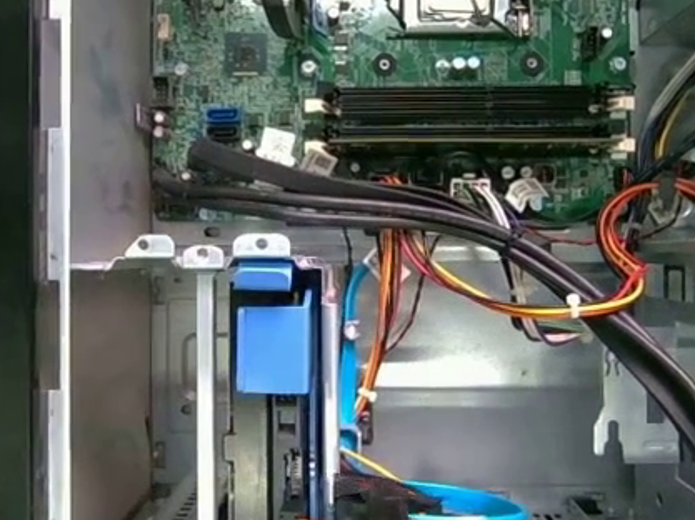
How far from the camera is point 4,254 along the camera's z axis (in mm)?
181

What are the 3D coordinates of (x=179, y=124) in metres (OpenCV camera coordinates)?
(-0.087, -0.070, 0.336)

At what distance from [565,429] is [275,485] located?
20.5 centimetres

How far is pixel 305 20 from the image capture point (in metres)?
0.322

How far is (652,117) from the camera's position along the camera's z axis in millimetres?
331

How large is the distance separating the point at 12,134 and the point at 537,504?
12.02 inches

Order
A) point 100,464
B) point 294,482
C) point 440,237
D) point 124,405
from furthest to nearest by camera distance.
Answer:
point 440,237 → point 124,405 → point 100,464 → point 294,482

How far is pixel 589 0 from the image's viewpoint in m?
0.335

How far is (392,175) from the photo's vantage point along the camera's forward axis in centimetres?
31.3

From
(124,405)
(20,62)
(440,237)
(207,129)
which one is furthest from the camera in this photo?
(440,237)

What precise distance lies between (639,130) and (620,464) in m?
0.174

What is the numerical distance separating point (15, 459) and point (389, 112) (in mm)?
224

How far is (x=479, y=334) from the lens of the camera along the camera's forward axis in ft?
1.158

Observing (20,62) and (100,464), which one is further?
(100,464)

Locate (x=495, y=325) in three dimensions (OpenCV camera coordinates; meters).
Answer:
(0.079, 0.035, 0.353)

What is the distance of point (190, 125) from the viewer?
336 millimetres

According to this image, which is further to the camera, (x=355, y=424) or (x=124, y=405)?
(x=124, y=405)

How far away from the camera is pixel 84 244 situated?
10.15 inches

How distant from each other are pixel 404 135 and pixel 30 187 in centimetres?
19.2

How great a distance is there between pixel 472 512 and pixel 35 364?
15.2cm

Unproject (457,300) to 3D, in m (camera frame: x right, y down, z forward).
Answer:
(0.058, 0.022, 0.354)

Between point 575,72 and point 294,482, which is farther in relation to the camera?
point 575,72

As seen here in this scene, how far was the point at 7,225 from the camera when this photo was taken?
18.1 cm
